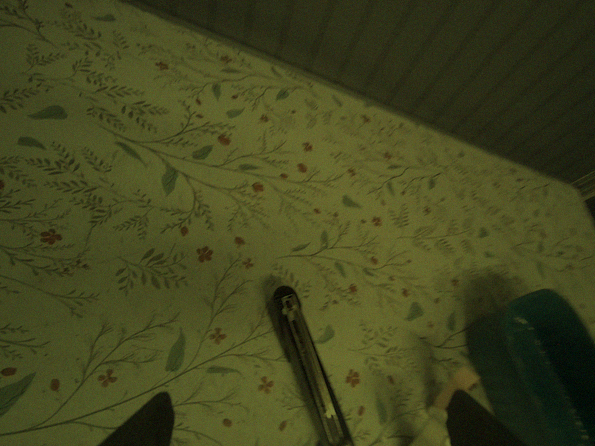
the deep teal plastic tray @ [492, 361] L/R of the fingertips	Right
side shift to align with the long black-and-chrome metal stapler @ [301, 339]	Left 0.5 cm
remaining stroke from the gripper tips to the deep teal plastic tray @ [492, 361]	17.3 cm
